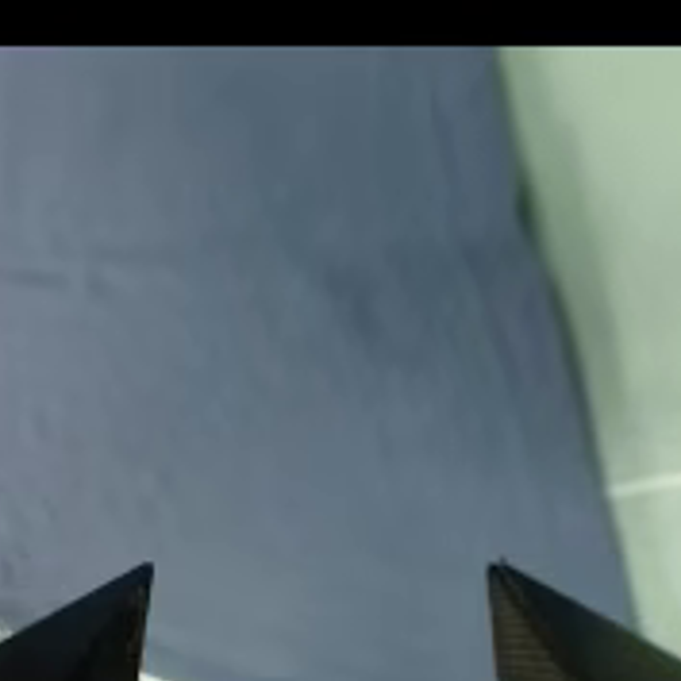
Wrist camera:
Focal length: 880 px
Query: The spot at pixel 190,309 — depth? [mm]
Result: 283 mm
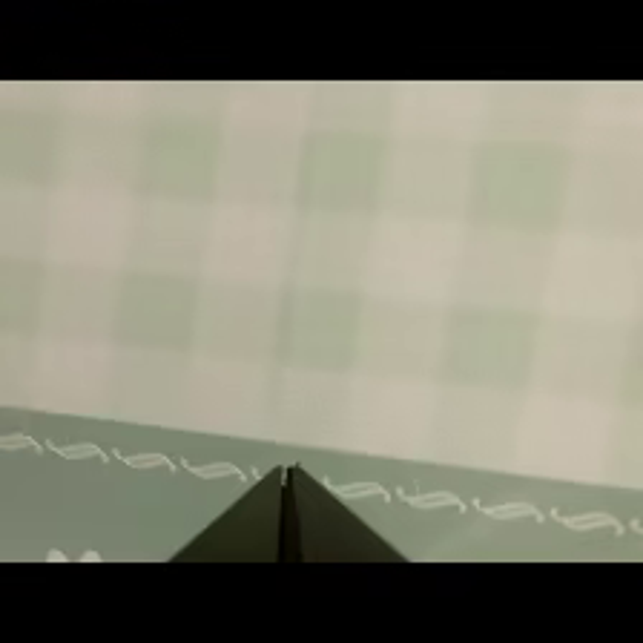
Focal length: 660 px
Query: The spot at pixel 612,489 — depth? [mm]
Result: 313 mm
